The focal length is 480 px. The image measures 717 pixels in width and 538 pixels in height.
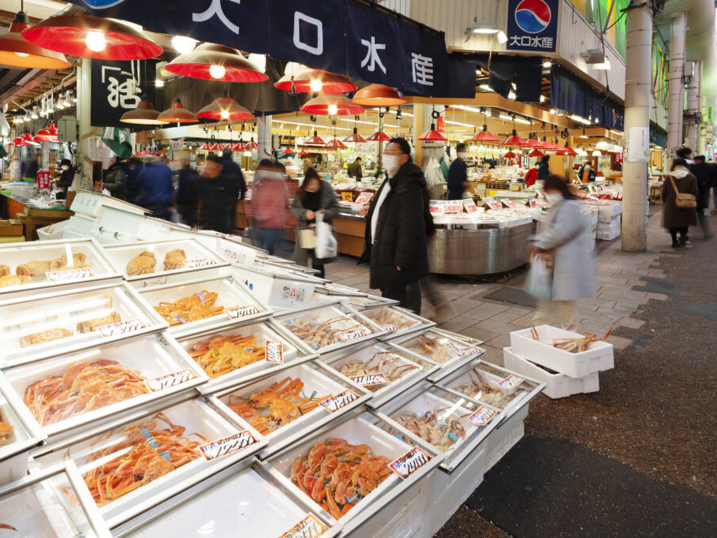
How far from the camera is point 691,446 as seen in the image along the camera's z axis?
3393 millimetres

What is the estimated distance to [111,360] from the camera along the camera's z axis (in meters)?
2.19

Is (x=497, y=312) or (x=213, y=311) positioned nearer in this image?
(x=213, y=311)

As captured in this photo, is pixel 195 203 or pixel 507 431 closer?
pixel 507 431

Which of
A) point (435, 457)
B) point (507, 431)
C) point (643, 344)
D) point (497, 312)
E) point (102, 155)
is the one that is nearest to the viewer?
point (435, 457)

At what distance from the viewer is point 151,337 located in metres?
2.24

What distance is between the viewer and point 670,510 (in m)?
2.74

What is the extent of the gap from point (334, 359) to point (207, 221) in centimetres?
462

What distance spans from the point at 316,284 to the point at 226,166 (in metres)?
4.14

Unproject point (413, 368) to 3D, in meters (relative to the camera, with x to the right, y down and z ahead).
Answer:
(0.34, 0.62, 3.00)

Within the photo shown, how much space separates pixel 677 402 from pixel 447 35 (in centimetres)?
798

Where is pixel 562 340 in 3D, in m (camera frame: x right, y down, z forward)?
(1.74, 0.61, 4.15)

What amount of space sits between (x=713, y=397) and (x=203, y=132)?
67.3ft

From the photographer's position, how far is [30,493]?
1.48m

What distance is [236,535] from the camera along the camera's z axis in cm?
174

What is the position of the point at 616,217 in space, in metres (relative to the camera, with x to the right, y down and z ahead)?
(6.95, -1.40, 13.13)

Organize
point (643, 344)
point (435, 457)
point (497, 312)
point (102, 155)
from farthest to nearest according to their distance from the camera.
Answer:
point (102, 155), point (497, 312), point (643, 344), point (435, 457)

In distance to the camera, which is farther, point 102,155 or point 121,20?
point 102,155

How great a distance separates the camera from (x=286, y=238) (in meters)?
10.9

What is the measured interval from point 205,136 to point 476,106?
1395 centimetres

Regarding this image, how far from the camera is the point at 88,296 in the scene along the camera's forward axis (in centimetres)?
241

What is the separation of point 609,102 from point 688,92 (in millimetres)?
20832

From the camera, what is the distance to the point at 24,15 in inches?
109
